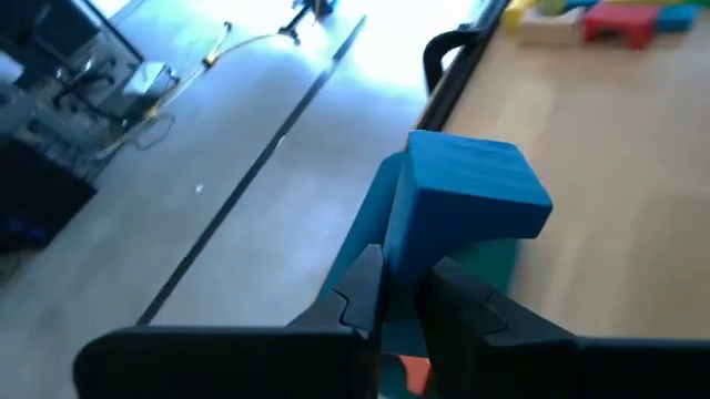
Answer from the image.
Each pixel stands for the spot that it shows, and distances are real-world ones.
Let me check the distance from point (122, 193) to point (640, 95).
approximately 252.8cm
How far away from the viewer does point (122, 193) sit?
approximately 219.2cm
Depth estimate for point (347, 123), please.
approximately 185.1cm
